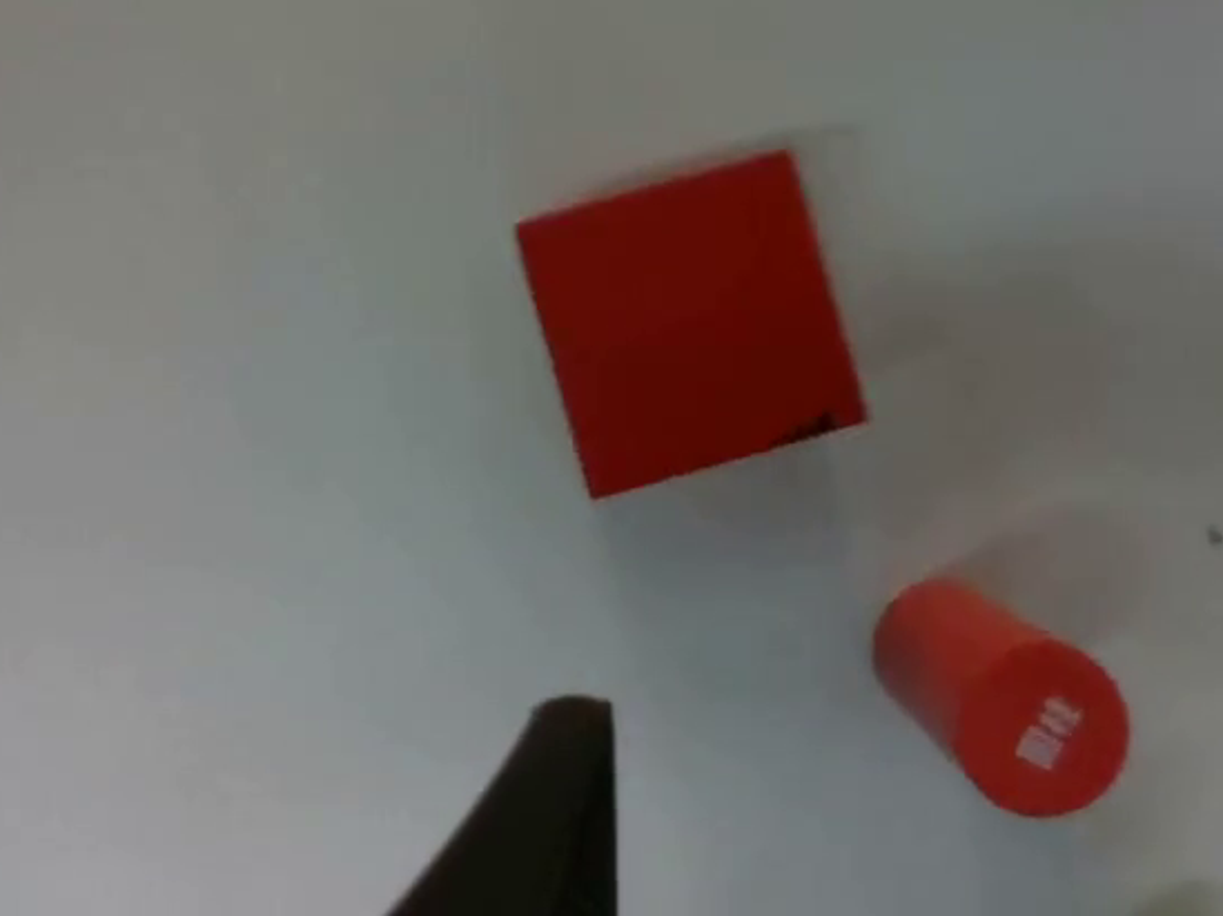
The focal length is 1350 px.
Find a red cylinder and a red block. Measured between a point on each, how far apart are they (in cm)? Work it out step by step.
Red cylinder: pixel (1023, 709), depth ≈ 22.5 cm
Red block: pixel (682, 297), depth ≈ 22.9 cm
Offset in the image plane ≈ 8.9 cm
Depth offset = 22.9 - 22.5 = 0.4 cm
Total distance = √(offset in the image plane² + depth offset²) = √(8.9² + 0.4²) = 8.9 cm
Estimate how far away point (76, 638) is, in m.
0.27
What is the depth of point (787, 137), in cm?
27.8
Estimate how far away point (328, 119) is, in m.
0.27
